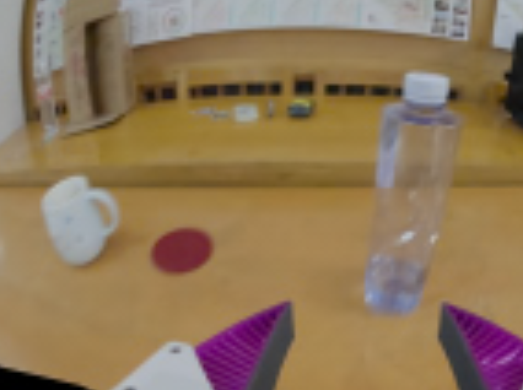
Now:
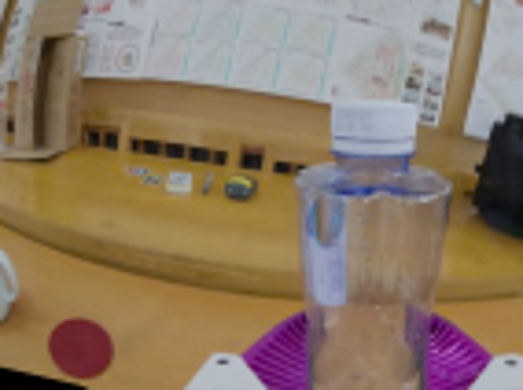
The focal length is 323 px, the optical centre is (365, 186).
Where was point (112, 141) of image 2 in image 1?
[169, 94]
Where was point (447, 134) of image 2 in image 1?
[477, 47]
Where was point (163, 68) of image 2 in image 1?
[211, 21]
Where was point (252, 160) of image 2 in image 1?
[304, 86]
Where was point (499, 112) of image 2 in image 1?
[522, 25]
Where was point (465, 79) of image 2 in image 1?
out of view
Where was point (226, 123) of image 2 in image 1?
[277, 58]
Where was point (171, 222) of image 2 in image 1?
[248, 142]
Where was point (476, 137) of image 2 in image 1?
[504, 49]
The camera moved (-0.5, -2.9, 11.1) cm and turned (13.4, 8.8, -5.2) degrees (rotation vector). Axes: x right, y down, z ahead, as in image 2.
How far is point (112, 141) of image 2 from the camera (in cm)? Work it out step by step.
Same point in image 1: (169, 94)
Lens distortion: too large to triangulate
Depth ≈ 70.0 cm
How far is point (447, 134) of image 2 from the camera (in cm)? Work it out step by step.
Same point in image 1: (477, 47)
Lens distortion: too large to triangulate
Depth ≈ 92.8 cm
